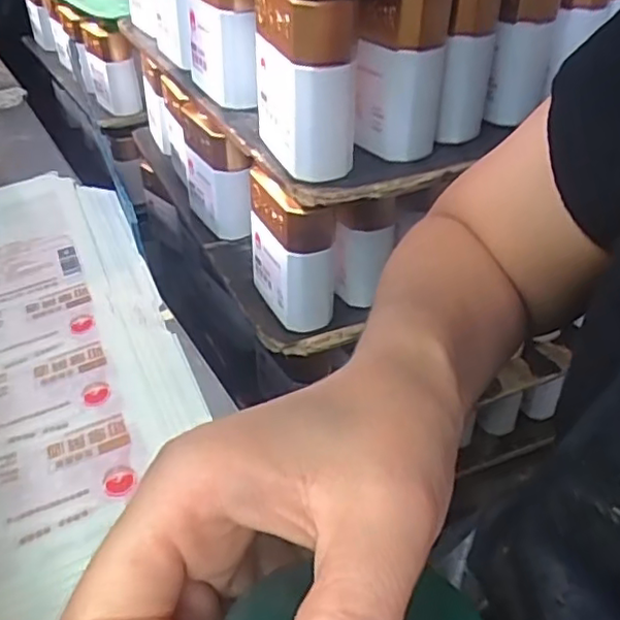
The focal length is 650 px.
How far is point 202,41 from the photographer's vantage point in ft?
2.046

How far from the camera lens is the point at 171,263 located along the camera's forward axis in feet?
3.953

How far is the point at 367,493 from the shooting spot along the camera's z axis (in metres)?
0.143

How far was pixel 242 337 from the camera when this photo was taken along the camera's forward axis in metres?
0.918

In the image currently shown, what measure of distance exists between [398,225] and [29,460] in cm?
40.0

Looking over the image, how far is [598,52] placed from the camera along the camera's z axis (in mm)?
274

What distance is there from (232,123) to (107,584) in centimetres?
52.9

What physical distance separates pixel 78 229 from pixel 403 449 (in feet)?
1.464

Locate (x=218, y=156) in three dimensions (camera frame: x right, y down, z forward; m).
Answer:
(-0.104, -0.174, 0.722)

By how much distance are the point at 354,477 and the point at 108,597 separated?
2.25 inches

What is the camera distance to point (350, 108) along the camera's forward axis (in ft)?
1.584

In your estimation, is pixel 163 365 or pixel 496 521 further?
pixel 163 365

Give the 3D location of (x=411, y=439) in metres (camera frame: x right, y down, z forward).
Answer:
(0.024, 0.031, 0.157)

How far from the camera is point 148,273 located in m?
0.480

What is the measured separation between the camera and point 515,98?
579 millimetres

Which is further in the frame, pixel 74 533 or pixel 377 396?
pixel 74 533

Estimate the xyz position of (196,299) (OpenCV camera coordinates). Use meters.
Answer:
(-0.179, -0.016, 1.012)

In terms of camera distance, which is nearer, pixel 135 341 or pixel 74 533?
pixel 74 533

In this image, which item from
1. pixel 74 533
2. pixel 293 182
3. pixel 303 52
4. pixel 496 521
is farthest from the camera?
pixel 293 182

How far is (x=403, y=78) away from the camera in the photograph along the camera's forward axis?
48.5 cm

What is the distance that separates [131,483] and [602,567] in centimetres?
23.1

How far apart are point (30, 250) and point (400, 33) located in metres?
0.336

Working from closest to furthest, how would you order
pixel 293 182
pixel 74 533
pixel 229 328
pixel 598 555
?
pixel 598 555 → pixel 74 533 → pixel 293 182 → pixel 229 328
